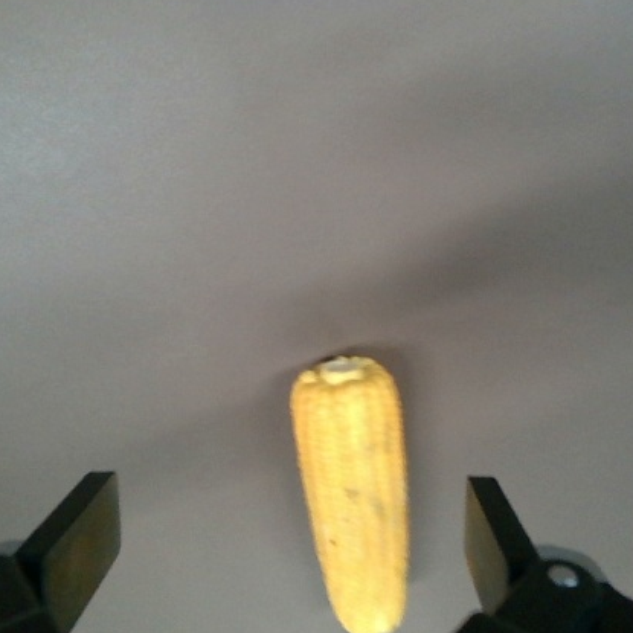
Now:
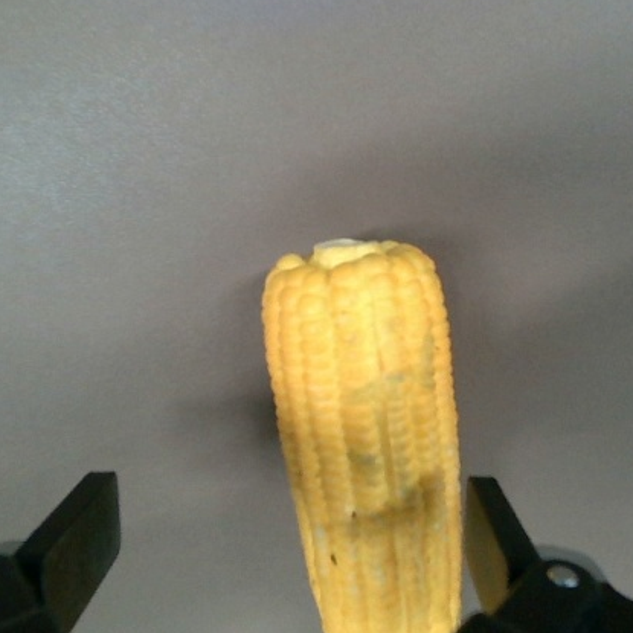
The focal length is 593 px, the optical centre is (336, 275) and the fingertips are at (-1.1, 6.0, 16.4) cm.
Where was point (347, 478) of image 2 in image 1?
[342, 501]
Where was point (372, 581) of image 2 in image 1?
[355, 555]
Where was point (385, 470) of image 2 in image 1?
[364, 498]
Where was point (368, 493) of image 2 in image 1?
[354, 508]
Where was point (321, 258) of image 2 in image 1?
[326, 377]
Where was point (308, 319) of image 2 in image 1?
[320, 417]
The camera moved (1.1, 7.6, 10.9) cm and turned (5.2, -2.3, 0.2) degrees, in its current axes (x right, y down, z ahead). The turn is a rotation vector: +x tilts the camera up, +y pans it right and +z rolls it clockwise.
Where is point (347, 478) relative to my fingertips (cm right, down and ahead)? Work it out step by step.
Same point in image 1: (342, 501)
Lens distortion: small
With the camera's turn undone = (342, 501) rotated by (-5.2, 2.3, -0.2) degrees = (367, 565)
Shift in y = 565 - 478 = 87 px
Pixels from centre = 565 - 275 = 290 px
Depth = (focal length × move down - pixels from centre × move ahead) / shift = (593 × 7.6 - 290 × 10.9) / 87 = (4506.8 - 3161) / 87 = 1345.8 / 87 = 15.5 cm
Right of the camera = (x - centre x) × depth / focal length = (347 - 336) × 15.5 / 593 = 0.3 cm
Down from the camera = (y - centre y) × depth / focal length = (478 - 275) × 15.5 / 593 = 5.3 cm
From the fingertips = (right, down, depth) - fingertips = (0.3, 5.3, 15.5) - (-1.1, 6.0, 16.4) = (1.4, -0.7, -0.9) cm
Would the fingertips close on that exact spot? yes
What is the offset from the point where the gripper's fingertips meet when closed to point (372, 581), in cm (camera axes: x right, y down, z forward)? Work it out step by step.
Same point in image 1: (355, 555)
Lens distortion: small
With the camera's turn undone = (355, 555) rotated by (-5.2, 2.3, -0.2) degrees = (382, 625)
Shift in y = 625 - 581 = 44 px
Pixels from centre = 625 - 275 = 350 px
Depth = (focal length × move down - pixels from centre × move ahead) / shift = (593 × 7.6 - 350 × 10.9) / 44 = (4506.8 - 3815) / 44 = 691.8 / 44 = 15.7 cm
Right of the camera = (x - centre x) × depth / focal length = (372 - 336) × 15.7 / 593 = 1.0 cm
Down from the camera = (y - centre y) × depth / focal length = (581 - 275) × 15.7 / 593 = 8.1 cm
From the fingertips = (right, down, depth) - fingertips = (1.0, 8.1, 15.7) - (-1.1, 6.0, 16.4) = (2.1, 2.1, -0.7) cm
Would the fingertips close on that exact spot? no
